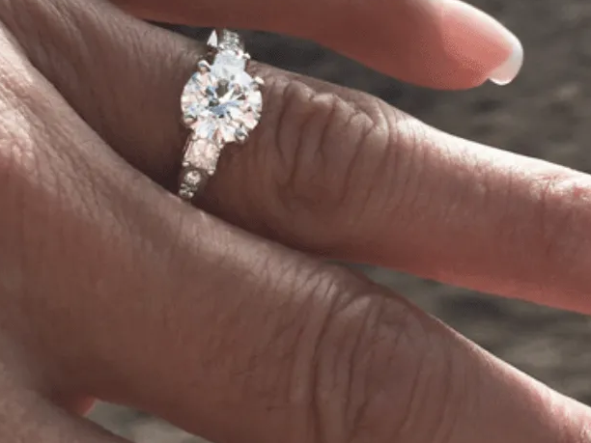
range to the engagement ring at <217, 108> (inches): 7
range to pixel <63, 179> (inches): 6
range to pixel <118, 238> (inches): 6
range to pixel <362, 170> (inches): 7
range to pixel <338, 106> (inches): 7
